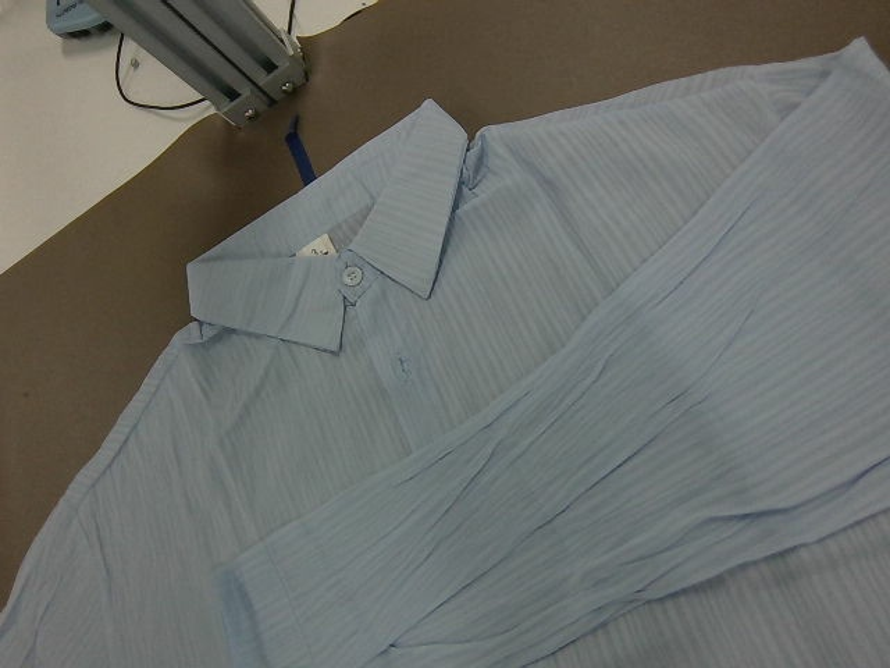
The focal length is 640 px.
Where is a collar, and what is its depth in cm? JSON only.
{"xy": [248, 284], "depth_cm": 42.2}
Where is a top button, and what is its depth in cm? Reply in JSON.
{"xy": [353, 274], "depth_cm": 39.8}
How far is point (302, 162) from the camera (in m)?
0.44
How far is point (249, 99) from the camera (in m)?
0.44
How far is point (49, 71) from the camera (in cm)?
75.4
